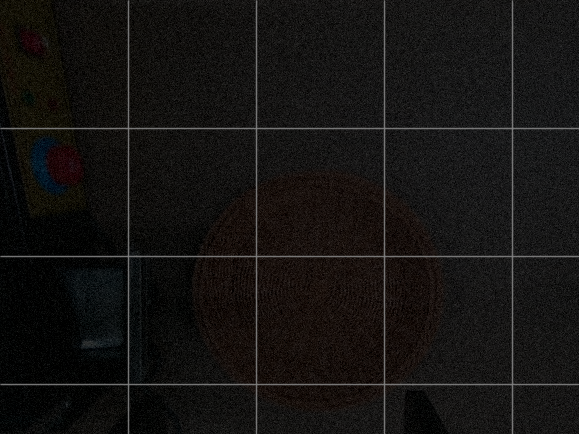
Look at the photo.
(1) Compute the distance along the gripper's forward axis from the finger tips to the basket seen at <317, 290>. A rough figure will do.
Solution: Around 35 centimetres forward.
